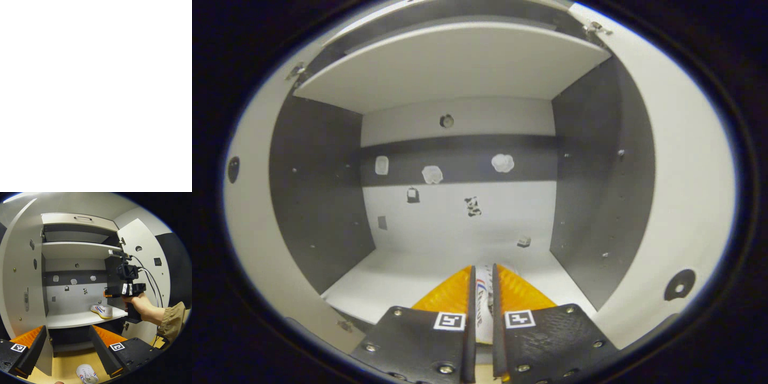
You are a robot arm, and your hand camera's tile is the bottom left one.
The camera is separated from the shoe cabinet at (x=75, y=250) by 47.7 cm.
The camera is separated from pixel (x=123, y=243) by 48.0 cm.
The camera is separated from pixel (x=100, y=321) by 45.1 cm.
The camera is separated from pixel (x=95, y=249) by 49.6 cm.
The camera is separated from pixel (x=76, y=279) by 64.3 cm.
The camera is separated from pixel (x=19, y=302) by 10.3 cm.
